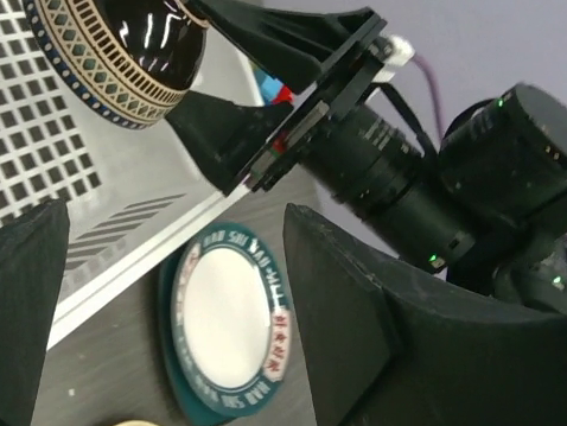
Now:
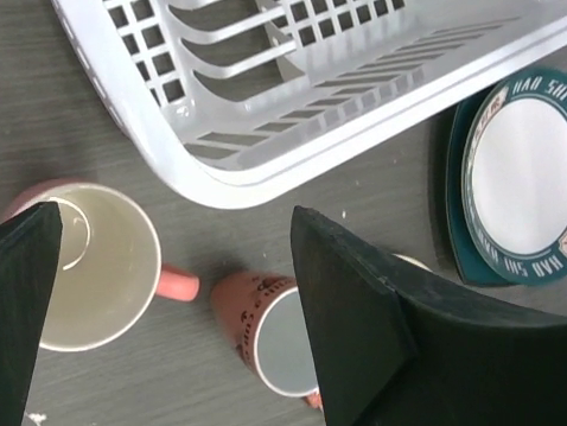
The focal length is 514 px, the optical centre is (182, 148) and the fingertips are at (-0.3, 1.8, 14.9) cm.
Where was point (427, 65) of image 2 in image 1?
[129, 235]
